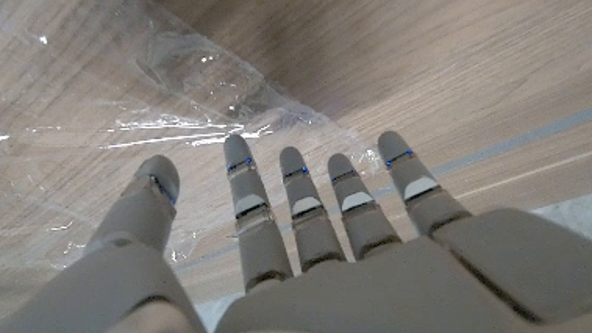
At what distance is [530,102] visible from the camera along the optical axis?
0.833 feet

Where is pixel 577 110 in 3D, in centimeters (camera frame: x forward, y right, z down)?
(27.7, 20.4, -3.7)

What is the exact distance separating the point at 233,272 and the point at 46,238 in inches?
11.99

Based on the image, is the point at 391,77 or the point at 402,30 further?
the point at 391,77

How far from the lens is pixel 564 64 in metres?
0.223

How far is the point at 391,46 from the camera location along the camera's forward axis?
0.180 m

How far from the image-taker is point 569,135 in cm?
31.5

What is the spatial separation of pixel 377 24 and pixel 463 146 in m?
0.170

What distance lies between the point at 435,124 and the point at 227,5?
174mm

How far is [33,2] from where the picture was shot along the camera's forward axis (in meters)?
0.122

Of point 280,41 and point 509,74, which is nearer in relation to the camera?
point 280,41

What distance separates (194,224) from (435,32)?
0.864 feet

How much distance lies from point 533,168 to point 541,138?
0.069m

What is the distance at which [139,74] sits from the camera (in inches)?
6.36

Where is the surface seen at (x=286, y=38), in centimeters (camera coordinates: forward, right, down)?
(16.2, -0.5, -5.4)

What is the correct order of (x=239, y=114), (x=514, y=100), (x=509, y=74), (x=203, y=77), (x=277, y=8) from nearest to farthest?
(x=277, y=8)
(x=203, y=77)
(x=239, y=114)
(x=509, y=74)
(x=514, y=100)

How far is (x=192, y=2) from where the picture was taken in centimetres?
13.6

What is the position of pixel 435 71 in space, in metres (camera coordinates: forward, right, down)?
(0.204, 0.076, -0.049)

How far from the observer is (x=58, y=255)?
0.357 m

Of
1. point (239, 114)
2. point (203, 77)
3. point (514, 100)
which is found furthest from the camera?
point (514, 100)

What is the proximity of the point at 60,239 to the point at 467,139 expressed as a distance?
378mm

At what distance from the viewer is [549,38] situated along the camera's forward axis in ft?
0.655

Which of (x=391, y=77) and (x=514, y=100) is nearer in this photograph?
(x=391, y=77)
